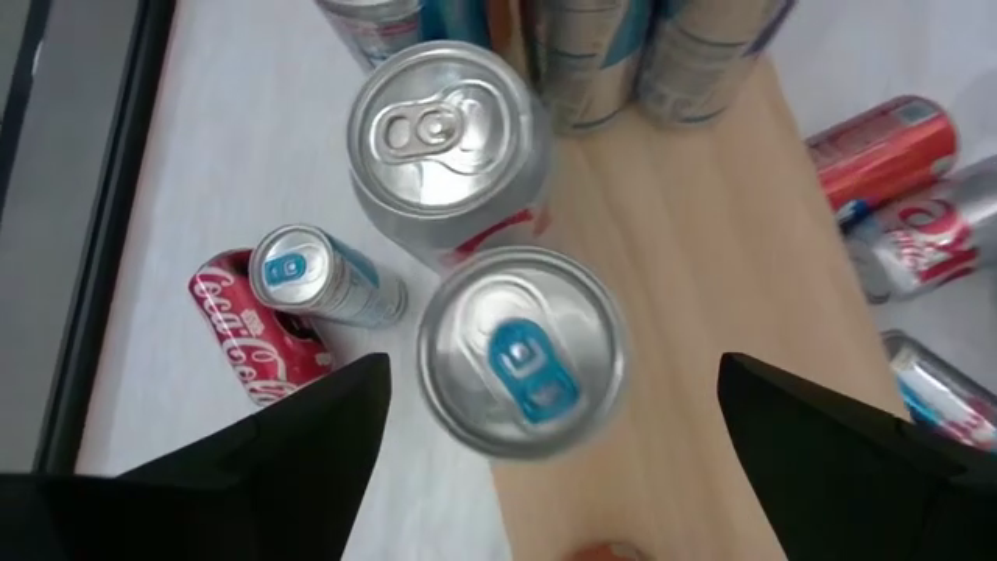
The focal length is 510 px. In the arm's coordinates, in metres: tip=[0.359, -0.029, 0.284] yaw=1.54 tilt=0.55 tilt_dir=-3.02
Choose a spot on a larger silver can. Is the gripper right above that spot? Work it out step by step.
Larger silver can: at (521, 356)
Where the gripper would land: (549, 374)
Error right in the image ≈ -0.007 m
Error up in the image ≈ 0.004 m
Image right, in the arm's axes = (cos(yaw), sin(yaw)) = (cos(1.54), sin(1.54)) = (0.031, 1.000)
Image up, in the arm's axes = (-sin(yaw), cos(yaw)) = (-1.000, 0.031)
Move = error right · image right + error up · image up = -0.007 · (0.031, 1.000) + 0.004 · (-1.000, 0.031) = (-0.004, -0.007) m
Goal = tip + move = (0.359, -0.029) + (-0.004, -0.007) = (0.355, -0.036) m
Length of the move = √((-0.004)² + (-0.007)²) = 0.008 m
Lined up (within 0.02 m)? 0.008 < 0.02, so yes
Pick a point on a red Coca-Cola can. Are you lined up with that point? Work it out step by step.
Red Coca-Cola can: at (884, 155)
Where the gripper would land: (549, 374)
Error right in the image ≈ 0.224 m
Error up in the image ≈ 0.146 m
Image right, in the arm's axes = (cos(yaw), sin(yaw)) = (cos(1.54), sin(1.54)) = (0.031, 1.000)
Image up, in the arm's axes = (-sin(yaw), cos(yaw)) = (-1.000, 0.031)
Move = error right · image right + error up · image up = 0.224 · (0.031, 1.000) + 0.146 · (-1.000, 0.031) = (-0.139, 0.229) m
Goal = tip + move = (0.359, -0.029) + (-0.139, 0.229) = (0.220, 0.200) m
Length of the move = √((-0.139)² + 0.229²) = 0.268 m
Lined up (within 0.02 m)? 0.268 ≥ 0.02, so no
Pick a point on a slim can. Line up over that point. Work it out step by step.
Slim can: at (317, 279)
Where the gripper would land: (549, 374)
Error right in the image ≈ -0.131 m
Error up in the image ≈ 0.055 m
Image right, in the arm's axes = (cos(yaw), sin(yaw)) = (cos(1.54), sin(1.54)) = (0.031, 1.000)
Image up, in the arm's axes = (-sin(yaw), cos(yaw)) = (-1.000, 0.031)
Move = error right · image right + error up · image up = -0.131 · (0.031, 1.000) + 0.055 · (-1.000, 0.031) = (-0.059, -0.129) m
Goal = tip + move = (0.359, -0.029) + (-0.059, -0.129) = (0.300, -0.158) m
Length of the move = √((-0.059)² + (-0.129)²) = 0.142 m
Lined up to begin with (within 0.02 m)? 0.142 ≥ 0.02, so no
